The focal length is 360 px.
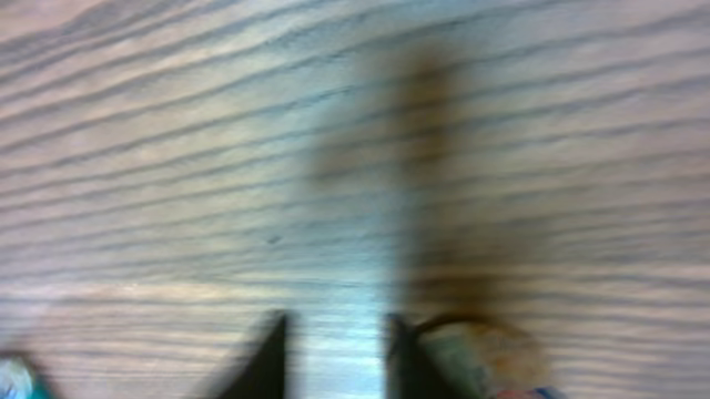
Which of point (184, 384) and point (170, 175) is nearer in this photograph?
point (170, 175)

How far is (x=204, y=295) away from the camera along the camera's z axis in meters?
0.152

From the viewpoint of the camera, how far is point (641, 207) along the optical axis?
0.391 feet

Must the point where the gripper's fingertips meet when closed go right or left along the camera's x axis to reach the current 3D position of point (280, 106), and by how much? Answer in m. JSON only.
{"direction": "left", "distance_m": 0.024}

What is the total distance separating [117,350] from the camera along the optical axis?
0.171 metres

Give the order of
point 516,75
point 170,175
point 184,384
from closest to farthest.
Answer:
point 516,75, point 170,175, point 184,384

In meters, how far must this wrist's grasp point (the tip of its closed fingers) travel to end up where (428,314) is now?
0.059

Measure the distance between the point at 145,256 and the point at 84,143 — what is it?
0.162 feet

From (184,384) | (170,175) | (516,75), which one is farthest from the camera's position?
(184,384)

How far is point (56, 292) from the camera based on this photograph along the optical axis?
0.161m

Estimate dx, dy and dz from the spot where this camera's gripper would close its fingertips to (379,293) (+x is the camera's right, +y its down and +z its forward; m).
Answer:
(0.011, 0.003, 0.048)

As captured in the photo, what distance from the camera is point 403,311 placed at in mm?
145

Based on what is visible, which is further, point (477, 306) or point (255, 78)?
point (477, 306)

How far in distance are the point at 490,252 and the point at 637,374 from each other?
8.4 centimetres

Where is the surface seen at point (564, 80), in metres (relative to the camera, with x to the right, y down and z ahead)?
(0.064, -0.035, 0.108)

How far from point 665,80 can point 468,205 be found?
0.219 feet

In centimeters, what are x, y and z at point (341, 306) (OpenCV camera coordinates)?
(-0.4, 4.5, 14.7)

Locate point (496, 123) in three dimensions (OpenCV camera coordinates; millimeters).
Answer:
(46, -24, 114)

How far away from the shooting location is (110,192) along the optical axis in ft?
0.456

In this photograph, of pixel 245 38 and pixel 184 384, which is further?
pixel 184 384

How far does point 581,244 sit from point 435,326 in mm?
63

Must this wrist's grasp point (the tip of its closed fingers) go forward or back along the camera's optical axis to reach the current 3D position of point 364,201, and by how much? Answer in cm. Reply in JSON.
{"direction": "forward", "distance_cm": 3.4}

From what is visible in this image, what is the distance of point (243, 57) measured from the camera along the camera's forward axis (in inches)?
4.53

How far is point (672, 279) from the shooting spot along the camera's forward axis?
127 millimetres

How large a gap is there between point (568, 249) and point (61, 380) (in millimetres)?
246

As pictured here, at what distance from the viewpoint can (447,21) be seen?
0.105 meters

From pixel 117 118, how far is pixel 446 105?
115mm
